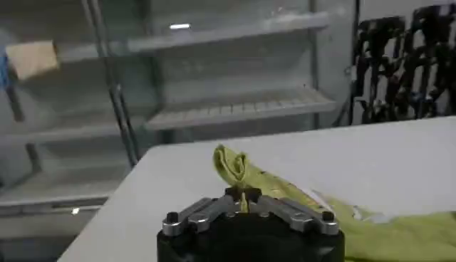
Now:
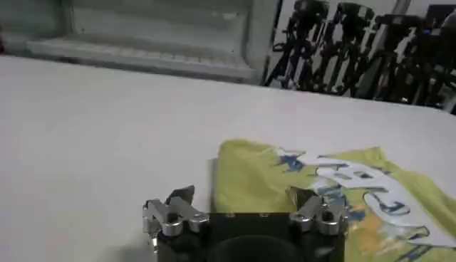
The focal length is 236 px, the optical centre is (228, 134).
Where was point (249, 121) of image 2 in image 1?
[382, 170]
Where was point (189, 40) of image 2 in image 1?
[261, 86]
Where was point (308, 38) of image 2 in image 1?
[385, 55]
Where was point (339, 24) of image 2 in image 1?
[418, 30]
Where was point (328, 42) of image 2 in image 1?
[410, 52]
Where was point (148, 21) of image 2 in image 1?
[223, 79]
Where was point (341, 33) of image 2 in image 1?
[422, 38]
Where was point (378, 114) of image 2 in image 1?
out of view
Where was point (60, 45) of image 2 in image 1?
[165, 119]
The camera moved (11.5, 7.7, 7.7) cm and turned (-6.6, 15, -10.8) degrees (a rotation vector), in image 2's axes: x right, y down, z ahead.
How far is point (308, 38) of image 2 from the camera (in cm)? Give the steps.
Same point in image 1: (385, 55)
Lens distortion: small
With the camera's turn undone = (385, 55) rotated by (6.6, -15, 10.8) degrees = (324, 59)
Parallax in y = 59 − 38 = 21 px
Pixels from centre = 59 − 134 = -75 px
Depth = (focal length × move down − pixels from centre × move ahead) ÷ parallax = (236 × 7.7 − (-75) × 7.7) ÷ 21 = (1817.2 − (-577.5)) ÷ 21 = 2394.7 ÷ 21 = 114.0 cm
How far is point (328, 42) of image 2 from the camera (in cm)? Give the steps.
Same point in image 1: (410, 52)
Lens distortion: small
With the camera's turn undone = (410, 52) rotated by (6.6, -15, 10.8) degrees = (343, 62)
Parallax in y = 62 − 42 = 20 px
Pixels from centre = 62 − 134 = -72 px
Depth = (focal length × move down − pixels from centre × move ahead) ÷ parallax = (236 × 7.7 − (-72) × 7.7) ÷ 20 = (1817.2 − (-554.4)) ÷ 20 = 2371.6 ÷ 20 = 118.6 cm
